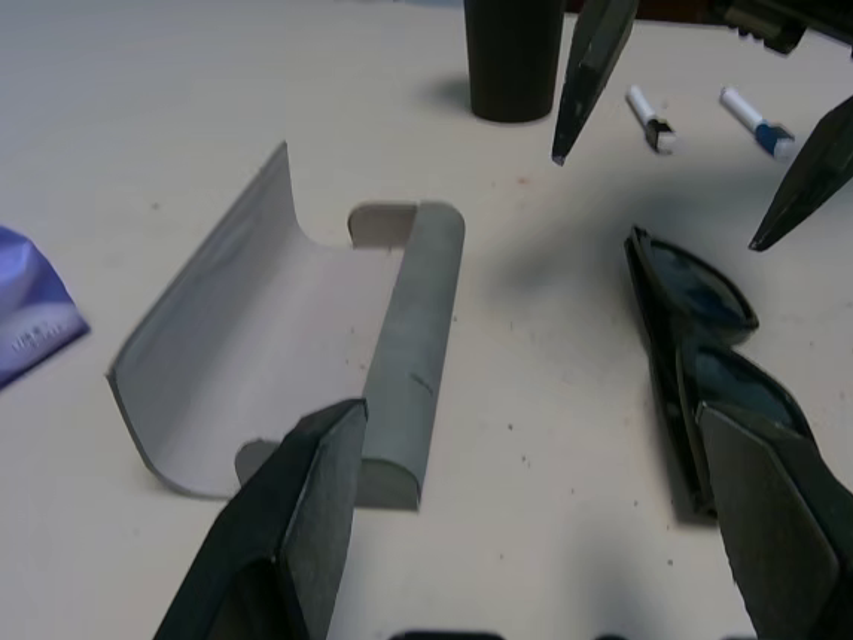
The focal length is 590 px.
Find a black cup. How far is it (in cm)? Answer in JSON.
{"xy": [514, 36], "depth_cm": 36.5}
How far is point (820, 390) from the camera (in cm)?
20.9
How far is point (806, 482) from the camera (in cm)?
8.4
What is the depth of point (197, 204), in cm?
32.9
